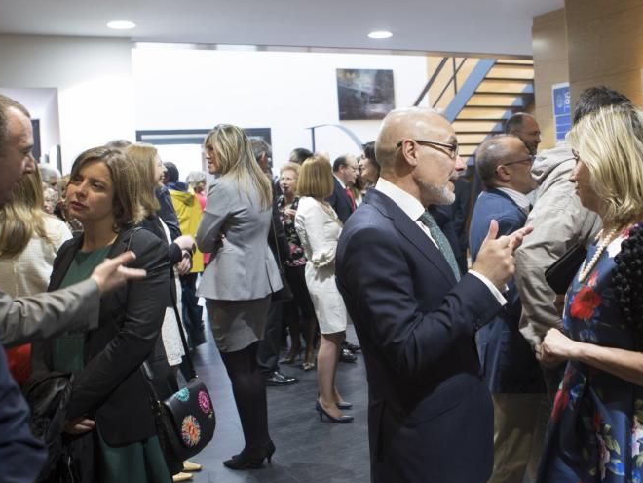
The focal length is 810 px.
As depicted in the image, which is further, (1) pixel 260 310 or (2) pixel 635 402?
(1) pixel 260 310

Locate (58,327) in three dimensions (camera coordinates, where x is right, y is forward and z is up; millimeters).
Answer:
(-596, 1881, -195)

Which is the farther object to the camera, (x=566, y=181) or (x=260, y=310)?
(x=260, y=310)

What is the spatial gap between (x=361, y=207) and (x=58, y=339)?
1.06 meters

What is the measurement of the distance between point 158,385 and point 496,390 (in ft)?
4.23

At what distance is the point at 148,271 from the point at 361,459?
2334 millimetres

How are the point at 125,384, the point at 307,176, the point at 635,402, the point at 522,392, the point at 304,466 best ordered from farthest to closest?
the point at 307,176, the point at 304,466, the point at 522,392, the point at 125,384, the point at 635,402

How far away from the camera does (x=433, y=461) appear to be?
1.94m

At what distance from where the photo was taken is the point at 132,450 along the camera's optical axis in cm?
238

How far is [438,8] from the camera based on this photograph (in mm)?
8627

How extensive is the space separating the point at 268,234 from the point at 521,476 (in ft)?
6.99

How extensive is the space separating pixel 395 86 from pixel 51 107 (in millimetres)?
9961

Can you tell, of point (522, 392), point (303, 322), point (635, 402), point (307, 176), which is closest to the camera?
point (635, 402)

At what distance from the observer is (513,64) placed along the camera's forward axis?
1357cm

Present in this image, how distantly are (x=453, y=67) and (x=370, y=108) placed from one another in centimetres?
331

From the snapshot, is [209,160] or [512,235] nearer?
[512,235]

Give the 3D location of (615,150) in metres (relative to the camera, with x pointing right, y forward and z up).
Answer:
(0.76, 2.07, 0.24)

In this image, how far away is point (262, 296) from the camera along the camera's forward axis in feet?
14.2

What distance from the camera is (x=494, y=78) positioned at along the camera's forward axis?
1356 centimetres

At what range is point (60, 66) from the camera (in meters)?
9.23

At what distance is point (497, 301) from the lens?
6.29 feet

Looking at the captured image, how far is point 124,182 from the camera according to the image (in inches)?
101

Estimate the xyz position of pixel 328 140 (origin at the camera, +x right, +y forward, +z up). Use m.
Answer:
(0.16, 16.94, 2.11)
